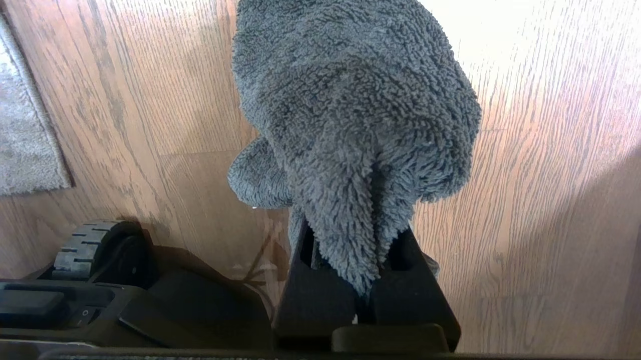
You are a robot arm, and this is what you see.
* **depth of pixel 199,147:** 475 mm.
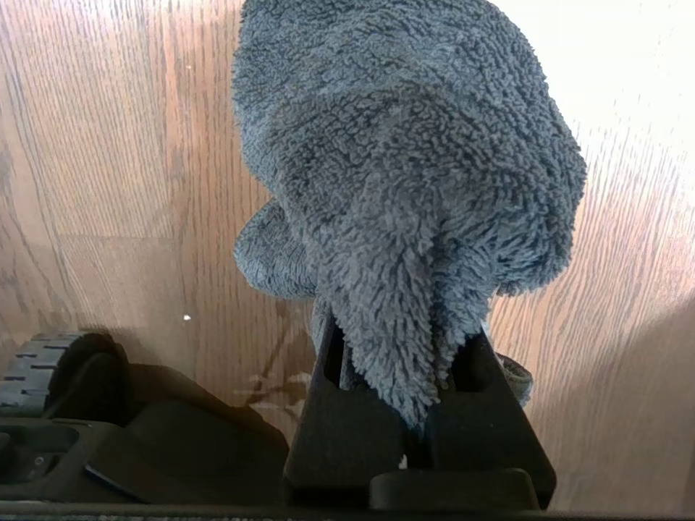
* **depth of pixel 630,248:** 482 mm.
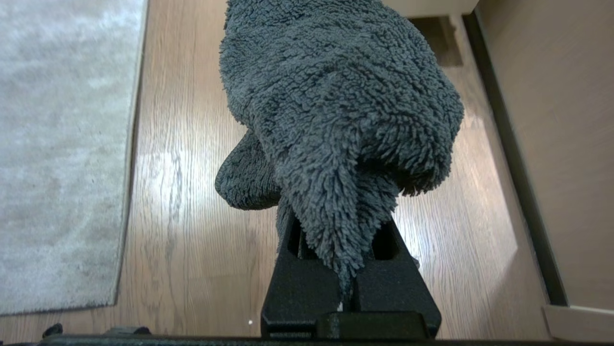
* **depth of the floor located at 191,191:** 719 mm.
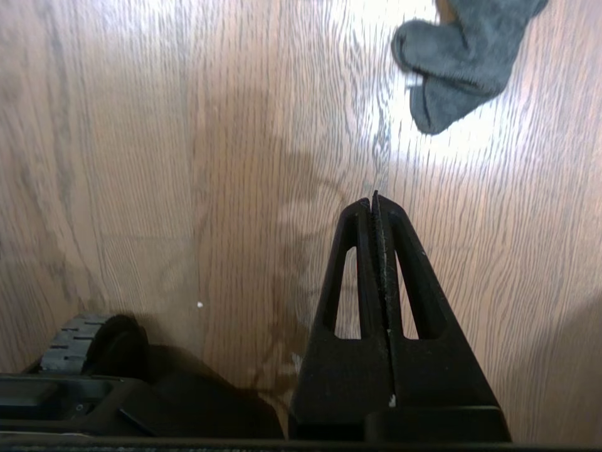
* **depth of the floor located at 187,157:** 531 mm.
